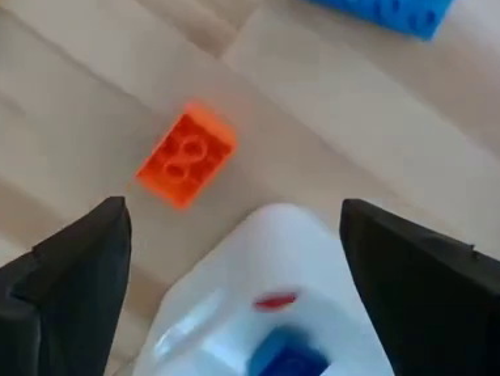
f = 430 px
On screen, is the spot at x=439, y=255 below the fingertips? Yes.
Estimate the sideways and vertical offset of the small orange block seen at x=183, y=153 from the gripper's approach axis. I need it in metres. Move the gripper 0.020 metres left and 0.025 metres down.
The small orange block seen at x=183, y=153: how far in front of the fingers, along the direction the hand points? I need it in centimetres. Still 10.5 centimetres.
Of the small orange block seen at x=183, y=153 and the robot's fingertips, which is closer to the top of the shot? The small orange block seen at x=183, y=153 is nearer the top of the shot than the robot's fingertips.
